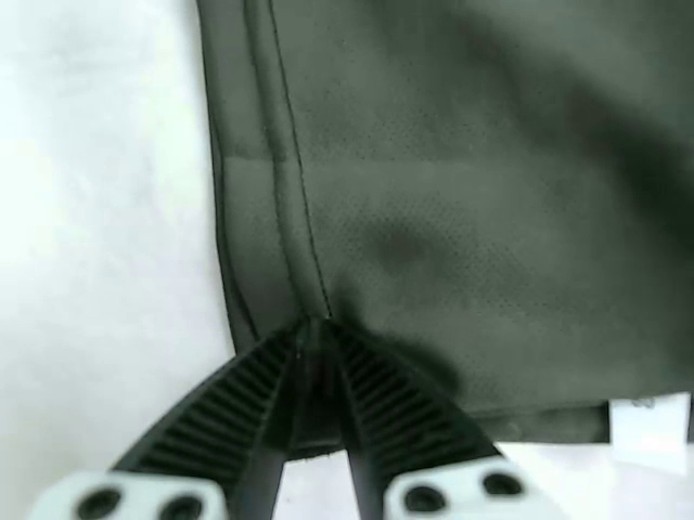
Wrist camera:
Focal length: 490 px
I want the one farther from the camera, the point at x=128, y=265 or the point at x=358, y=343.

point at x=128, y=265

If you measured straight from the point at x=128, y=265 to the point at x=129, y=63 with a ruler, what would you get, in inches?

2.1

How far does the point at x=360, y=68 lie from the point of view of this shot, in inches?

4.7

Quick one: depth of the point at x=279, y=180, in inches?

4.8

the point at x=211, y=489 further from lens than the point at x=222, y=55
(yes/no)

No.

